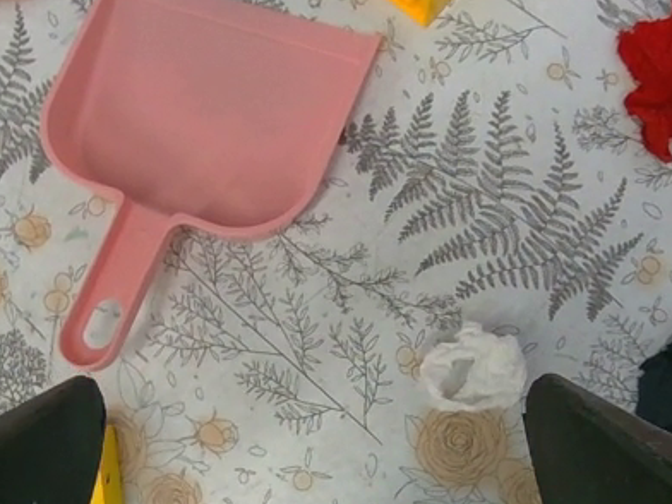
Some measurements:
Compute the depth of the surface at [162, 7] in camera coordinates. 39.2 centimeters
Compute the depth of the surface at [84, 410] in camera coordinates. 13.6 centimeters
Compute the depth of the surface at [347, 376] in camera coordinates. 35.6 centimeters
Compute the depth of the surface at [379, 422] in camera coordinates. 35.2 centimeters
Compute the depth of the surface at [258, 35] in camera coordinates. 38.6 centimeters
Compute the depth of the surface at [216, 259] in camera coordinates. 36.9 centimeters
